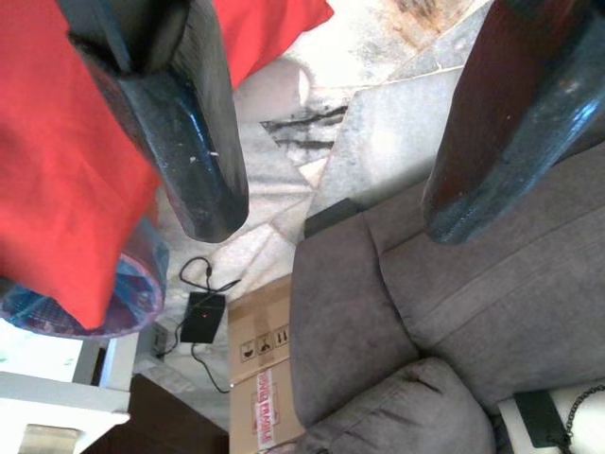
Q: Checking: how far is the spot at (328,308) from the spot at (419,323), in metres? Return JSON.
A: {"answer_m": 0.178}
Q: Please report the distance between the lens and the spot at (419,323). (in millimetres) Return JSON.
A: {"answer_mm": 588}
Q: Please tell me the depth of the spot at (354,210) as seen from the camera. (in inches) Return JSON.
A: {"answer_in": 33.8}
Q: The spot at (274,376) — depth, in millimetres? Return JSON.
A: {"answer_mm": 899}
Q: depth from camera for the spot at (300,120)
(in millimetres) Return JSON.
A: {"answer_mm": 735}
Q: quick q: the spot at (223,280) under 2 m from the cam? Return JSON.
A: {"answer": true}
